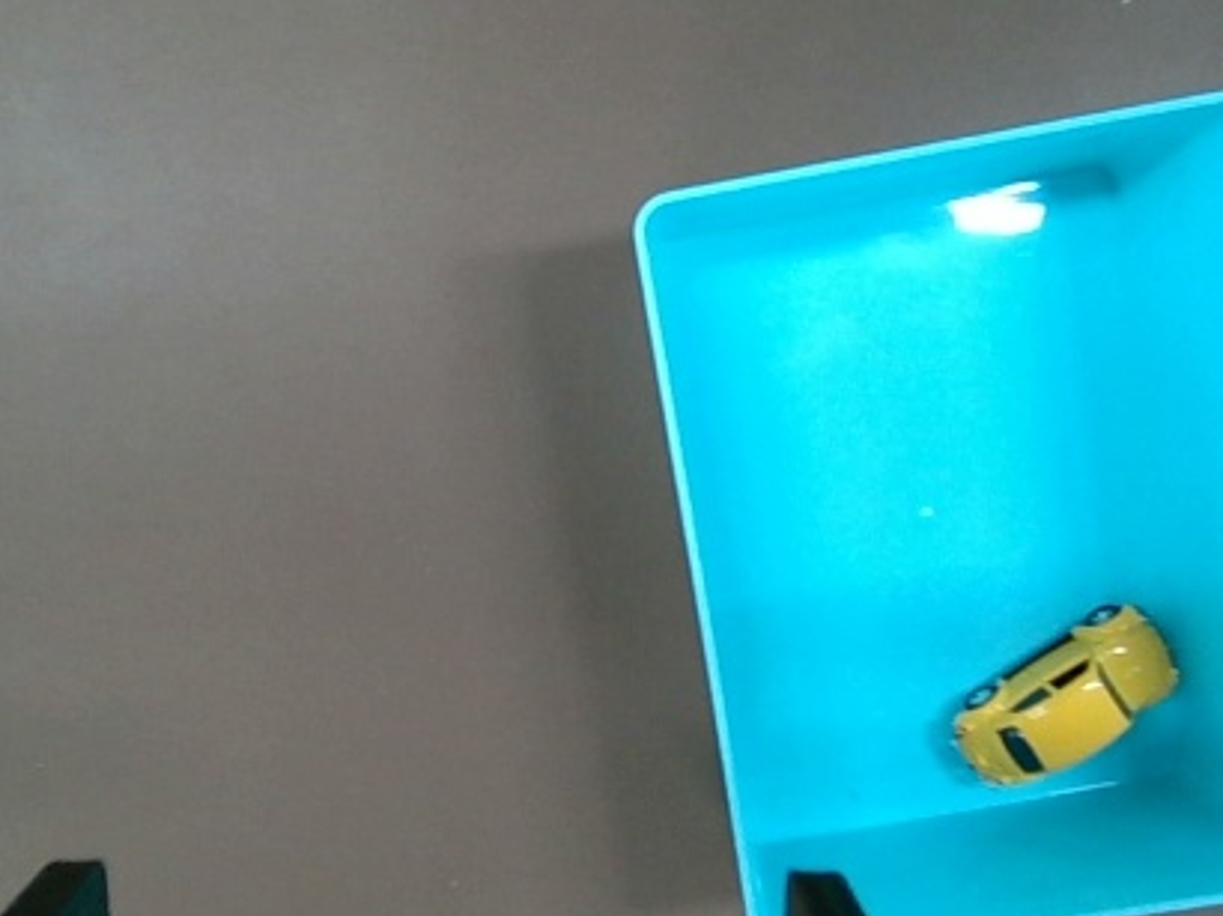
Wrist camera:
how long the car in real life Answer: Looks like 105mm.
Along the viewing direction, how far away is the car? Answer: Around 520mm.
